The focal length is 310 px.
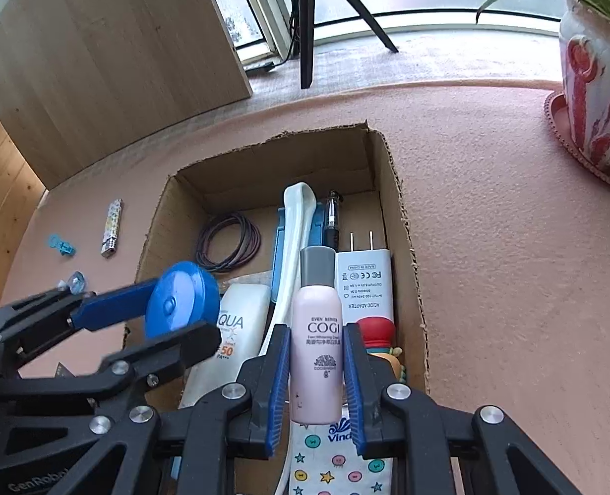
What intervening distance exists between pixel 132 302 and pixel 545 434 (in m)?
0.258

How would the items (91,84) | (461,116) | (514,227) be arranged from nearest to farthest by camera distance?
1. (514,227)
2. (461,116)
3. (91,84)

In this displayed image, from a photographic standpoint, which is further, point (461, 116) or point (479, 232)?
point (461, 116)

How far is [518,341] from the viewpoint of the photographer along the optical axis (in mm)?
153

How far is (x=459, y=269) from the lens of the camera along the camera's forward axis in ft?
0.621

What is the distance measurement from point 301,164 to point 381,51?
28.1 centimetres

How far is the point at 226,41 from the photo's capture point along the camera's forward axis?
0.320m

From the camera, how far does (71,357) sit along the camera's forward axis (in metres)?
0.258

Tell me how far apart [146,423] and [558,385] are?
0.216m

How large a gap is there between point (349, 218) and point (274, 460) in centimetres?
17.8

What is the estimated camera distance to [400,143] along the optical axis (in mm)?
259

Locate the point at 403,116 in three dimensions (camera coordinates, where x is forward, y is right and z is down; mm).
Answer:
(276, 97, -132)

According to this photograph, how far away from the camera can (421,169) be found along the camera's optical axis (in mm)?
238

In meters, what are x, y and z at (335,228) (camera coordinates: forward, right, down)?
(0.212, 0.021, -0.013)

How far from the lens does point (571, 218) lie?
0.573 ft

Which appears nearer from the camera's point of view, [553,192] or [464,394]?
[464,394]

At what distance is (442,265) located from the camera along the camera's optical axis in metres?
0.195

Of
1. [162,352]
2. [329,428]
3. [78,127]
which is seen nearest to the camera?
[162,352]

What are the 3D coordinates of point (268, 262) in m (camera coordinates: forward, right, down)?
(0.229, -0.028, 0.012)

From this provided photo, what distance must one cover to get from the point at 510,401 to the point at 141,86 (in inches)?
21.51

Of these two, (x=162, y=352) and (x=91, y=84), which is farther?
(x=91, y=84)

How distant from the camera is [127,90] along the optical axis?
1.201ft

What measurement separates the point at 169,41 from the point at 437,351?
454mm
